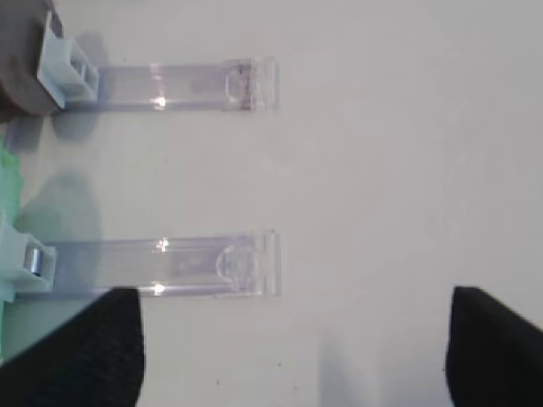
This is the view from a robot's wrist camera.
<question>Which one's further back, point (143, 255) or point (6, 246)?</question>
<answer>point (143, 255)</answer>
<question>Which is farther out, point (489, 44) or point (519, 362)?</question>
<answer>point (489, 44)</answer>
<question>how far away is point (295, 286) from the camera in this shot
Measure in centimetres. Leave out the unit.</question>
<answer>31.4</answer>
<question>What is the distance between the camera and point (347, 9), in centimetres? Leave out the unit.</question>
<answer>38.9</answer>
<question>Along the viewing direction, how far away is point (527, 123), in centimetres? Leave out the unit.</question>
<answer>34.5</answer>
